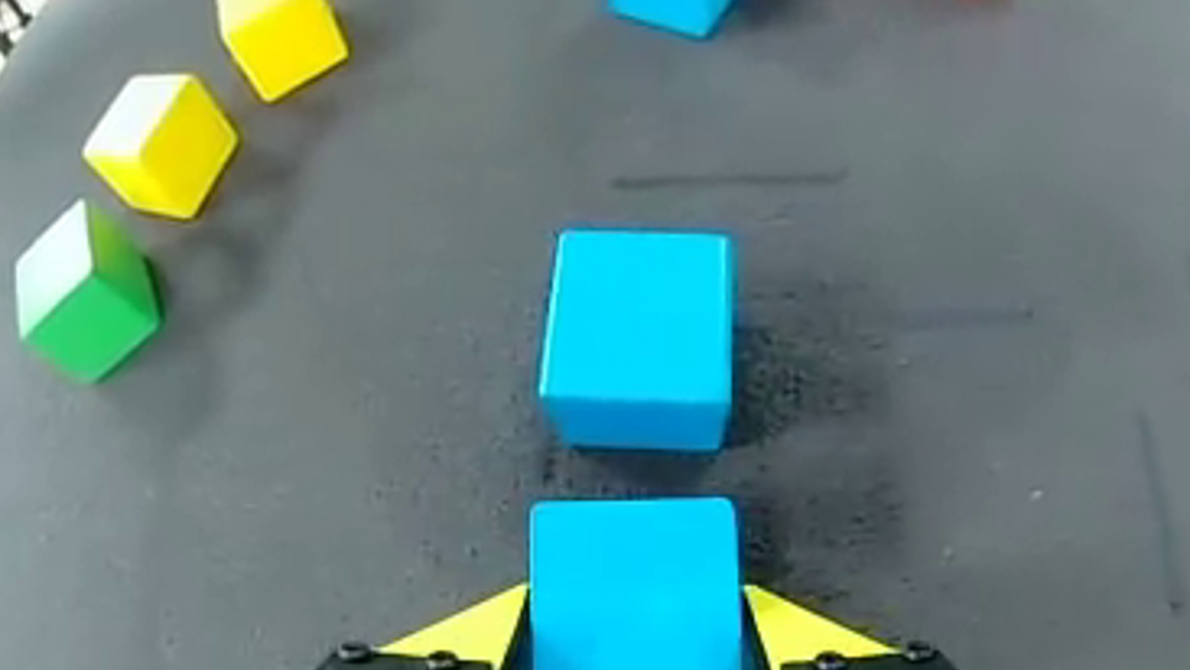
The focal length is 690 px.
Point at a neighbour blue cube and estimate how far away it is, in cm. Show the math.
Pixel: (638, 333)
Endpoints: (542, 336), (734, 344)
Apparent span = sqrt((734 - 542)^2 + (344 - 336)^2) = 192 px
True span ≈ 3.0 cm
Depth = focal length * true span / apparent span = 690 * 3.0 / 192 = 10.8 cm
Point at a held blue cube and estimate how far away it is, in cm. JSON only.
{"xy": [638, 596], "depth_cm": 9.4}
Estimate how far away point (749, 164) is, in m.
0.157
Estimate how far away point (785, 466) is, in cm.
12.8
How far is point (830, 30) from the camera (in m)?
0.175
